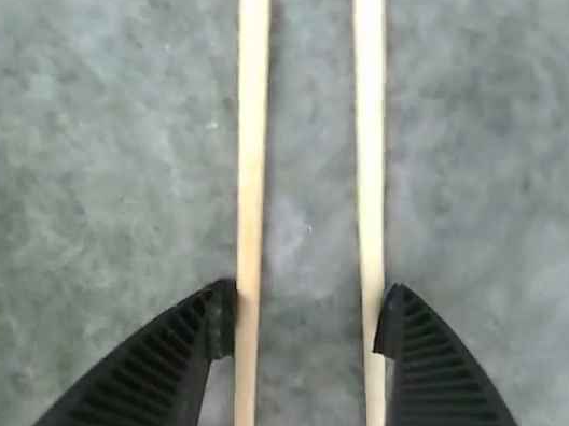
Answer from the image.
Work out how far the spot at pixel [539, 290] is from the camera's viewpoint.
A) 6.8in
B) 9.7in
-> A
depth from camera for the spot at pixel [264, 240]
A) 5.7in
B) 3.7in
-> A
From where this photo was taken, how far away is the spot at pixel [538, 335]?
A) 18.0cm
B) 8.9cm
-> A
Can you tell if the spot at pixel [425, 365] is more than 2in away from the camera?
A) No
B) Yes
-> B
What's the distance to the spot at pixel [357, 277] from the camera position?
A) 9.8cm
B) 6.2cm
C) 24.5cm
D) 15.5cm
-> D
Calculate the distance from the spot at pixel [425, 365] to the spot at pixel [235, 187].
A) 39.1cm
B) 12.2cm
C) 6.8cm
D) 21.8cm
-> C
